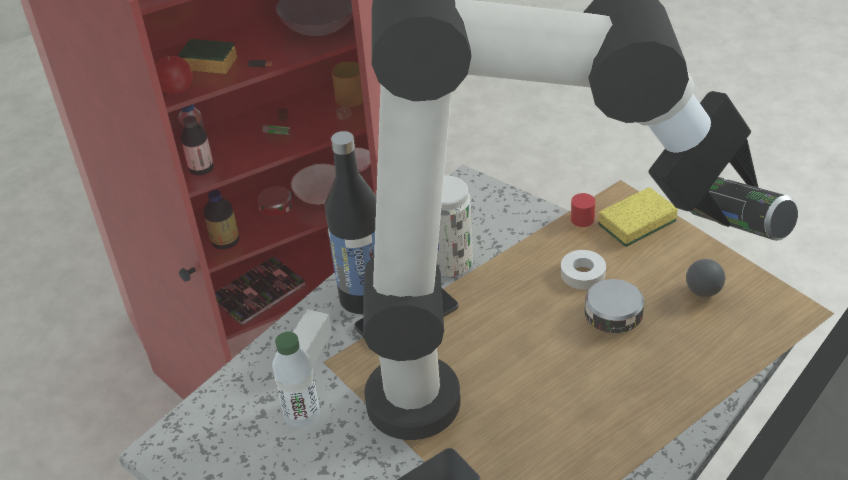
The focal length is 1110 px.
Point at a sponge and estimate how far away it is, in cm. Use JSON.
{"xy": [637, 216], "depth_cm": 175.6}
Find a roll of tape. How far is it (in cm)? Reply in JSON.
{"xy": [582, 261], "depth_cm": 171.1}
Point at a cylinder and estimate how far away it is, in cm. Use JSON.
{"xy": [583, 209], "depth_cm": 176.2}
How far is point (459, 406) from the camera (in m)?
1.517
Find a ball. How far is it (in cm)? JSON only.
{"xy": [705, 277], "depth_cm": 161.6}
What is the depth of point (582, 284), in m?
1.675
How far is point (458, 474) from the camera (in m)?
1.432
